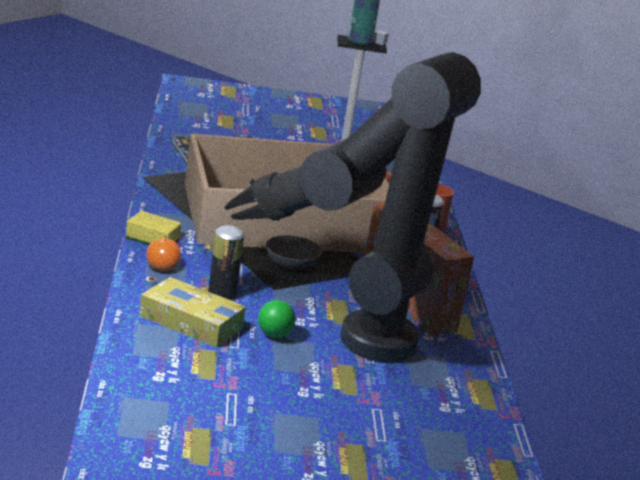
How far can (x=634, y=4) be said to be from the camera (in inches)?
199.12

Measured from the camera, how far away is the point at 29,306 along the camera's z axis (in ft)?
13.02

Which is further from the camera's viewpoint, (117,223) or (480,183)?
(480,183)

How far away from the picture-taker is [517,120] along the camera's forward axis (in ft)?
18.05

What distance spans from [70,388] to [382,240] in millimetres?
1721

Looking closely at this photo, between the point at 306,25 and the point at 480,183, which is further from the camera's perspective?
the point at 306,25

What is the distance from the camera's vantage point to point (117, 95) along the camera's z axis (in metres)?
5.88

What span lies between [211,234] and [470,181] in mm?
3190

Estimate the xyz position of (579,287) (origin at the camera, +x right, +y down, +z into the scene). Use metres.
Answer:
(0.982, 0.180, 4.714)

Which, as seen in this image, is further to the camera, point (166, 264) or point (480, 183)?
point (480, 183)

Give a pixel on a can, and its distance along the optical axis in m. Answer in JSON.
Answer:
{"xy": [226, 262], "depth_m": 2.261}

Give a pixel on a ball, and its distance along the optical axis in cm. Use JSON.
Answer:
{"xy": [277, 319], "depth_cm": 216.7}

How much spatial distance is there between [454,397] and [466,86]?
52.6 centimetres

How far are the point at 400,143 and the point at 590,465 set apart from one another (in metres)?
1.88

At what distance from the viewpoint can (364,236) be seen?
2561 millimetres

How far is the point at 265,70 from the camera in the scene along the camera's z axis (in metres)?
6.24

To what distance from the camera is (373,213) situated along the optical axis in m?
2.42

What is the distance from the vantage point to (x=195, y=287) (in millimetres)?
2237

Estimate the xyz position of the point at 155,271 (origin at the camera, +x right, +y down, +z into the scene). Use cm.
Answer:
(-31.3, 6.0, 236.8)
